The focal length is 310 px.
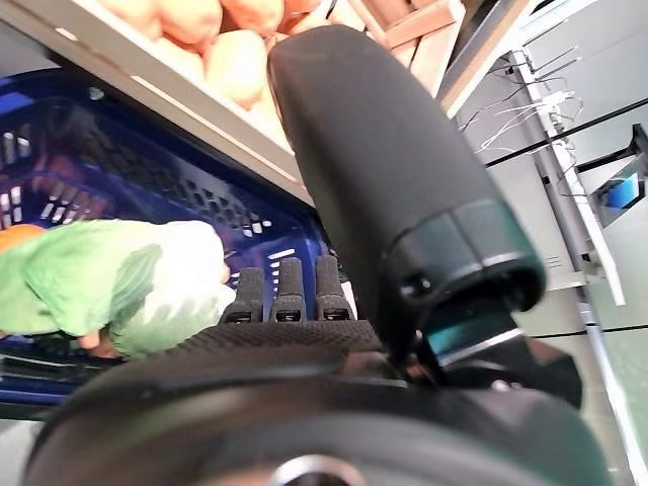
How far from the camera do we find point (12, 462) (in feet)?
1.156

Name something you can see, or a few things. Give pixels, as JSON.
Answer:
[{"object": "cabbage", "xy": [112, 282]}]

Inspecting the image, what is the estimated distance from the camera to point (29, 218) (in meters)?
0.358

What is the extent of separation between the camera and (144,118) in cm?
34.2

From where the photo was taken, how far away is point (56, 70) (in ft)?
0.938

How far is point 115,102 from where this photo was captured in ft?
1.069
